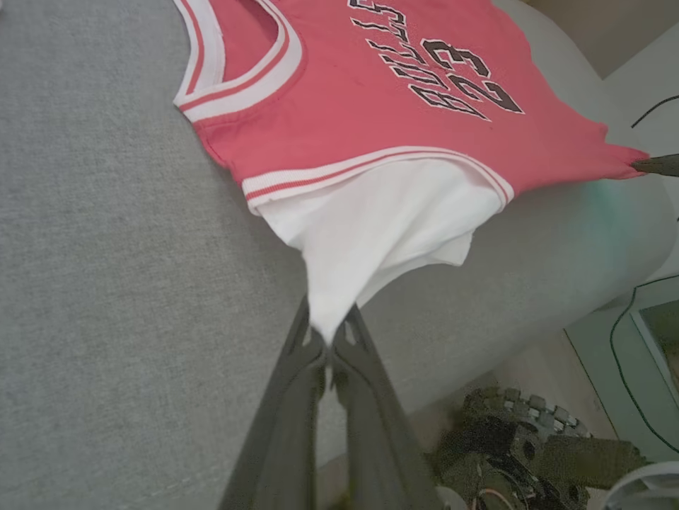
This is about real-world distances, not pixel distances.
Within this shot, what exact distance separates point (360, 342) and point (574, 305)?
0.34 metres

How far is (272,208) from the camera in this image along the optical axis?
6.41 inches

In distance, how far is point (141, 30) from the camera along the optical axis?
0.20 m

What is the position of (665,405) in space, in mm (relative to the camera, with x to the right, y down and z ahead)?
(700, 321, 716)

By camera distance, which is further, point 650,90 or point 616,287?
point 650,90

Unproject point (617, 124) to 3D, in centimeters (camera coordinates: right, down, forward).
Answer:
(43.2, -20.3, 54.5)

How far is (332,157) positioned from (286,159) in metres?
0.02

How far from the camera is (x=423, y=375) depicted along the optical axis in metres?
0.23

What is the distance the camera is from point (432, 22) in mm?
354

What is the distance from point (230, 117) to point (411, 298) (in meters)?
0.16

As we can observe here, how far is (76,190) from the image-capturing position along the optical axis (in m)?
0.16

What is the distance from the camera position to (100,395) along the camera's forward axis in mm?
140

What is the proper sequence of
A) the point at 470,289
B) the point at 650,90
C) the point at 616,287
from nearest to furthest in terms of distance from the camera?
the point at 470,289 < the point at 616,287 < the point at 650,90

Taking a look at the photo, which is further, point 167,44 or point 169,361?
point 167,44

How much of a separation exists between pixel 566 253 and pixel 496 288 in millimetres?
122

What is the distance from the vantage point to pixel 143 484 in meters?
0.14

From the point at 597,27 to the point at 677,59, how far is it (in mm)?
240

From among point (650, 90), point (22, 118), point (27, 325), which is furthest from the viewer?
point (650, 90)

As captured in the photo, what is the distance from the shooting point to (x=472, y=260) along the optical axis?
273 mm

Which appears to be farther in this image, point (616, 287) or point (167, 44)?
point (616, 287)

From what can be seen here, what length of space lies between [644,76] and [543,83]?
67.9 cm

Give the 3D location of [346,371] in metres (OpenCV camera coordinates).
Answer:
(0.002, 0.026, 0.077)

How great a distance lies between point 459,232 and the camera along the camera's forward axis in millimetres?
163
